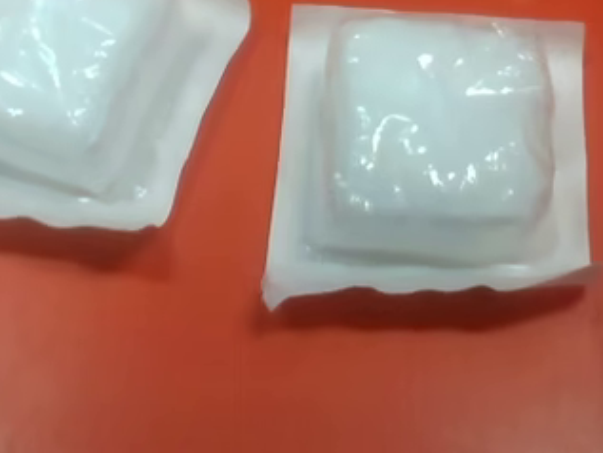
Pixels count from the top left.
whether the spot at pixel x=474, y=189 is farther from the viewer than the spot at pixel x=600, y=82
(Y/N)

N

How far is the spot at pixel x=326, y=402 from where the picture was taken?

9.8 inches

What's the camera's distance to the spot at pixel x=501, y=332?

10.0 inches

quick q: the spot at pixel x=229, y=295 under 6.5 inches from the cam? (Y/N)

N

